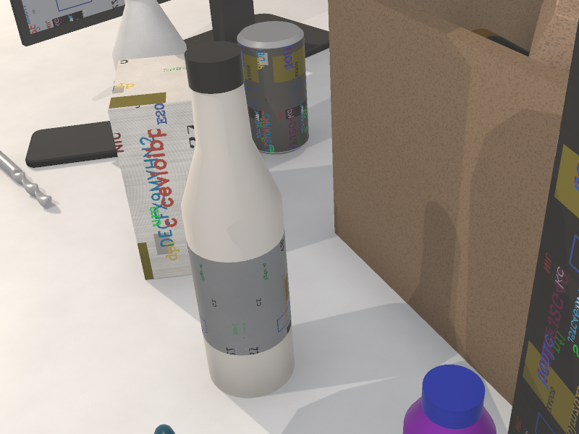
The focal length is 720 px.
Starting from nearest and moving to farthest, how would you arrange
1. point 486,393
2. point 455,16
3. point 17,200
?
point 486,393
point 455,16
point 17,200

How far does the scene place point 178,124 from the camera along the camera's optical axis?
51.7 cm

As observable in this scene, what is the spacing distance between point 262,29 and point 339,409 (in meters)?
0.40

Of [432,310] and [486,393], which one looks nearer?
[486,393]

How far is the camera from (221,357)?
46.6 cm

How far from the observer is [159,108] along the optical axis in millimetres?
509

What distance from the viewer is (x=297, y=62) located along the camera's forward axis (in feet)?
2.31

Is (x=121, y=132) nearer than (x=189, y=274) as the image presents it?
Yes

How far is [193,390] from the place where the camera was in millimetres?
490

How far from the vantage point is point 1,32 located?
1119mm

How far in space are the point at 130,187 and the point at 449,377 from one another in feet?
0.95

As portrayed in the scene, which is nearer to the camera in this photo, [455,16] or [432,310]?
[432,310]

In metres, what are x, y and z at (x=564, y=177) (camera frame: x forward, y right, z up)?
(0.250, 0.095, 0.014)

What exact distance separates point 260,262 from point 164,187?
153mm

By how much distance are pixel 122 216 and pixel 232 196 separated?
30.0 centimetres

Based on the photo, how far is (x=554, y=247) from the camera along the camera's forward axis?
0.27 metres

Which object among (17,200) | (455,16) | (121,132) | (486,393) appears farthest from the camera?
(17,200)

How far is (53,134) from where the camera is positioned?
2.630ft

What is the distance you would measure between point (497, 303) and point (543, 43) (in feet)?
0.57

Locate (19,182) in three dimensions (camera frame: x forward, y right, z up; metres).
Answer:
(0.728, -0.273, 0.035)

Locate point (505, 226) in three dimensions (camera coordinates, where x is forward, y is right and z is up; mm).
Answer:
(412, 123, -6)

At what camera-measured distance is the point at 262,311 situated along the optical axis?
443 mm

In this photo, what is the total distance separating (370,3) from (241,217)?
0.565 feet
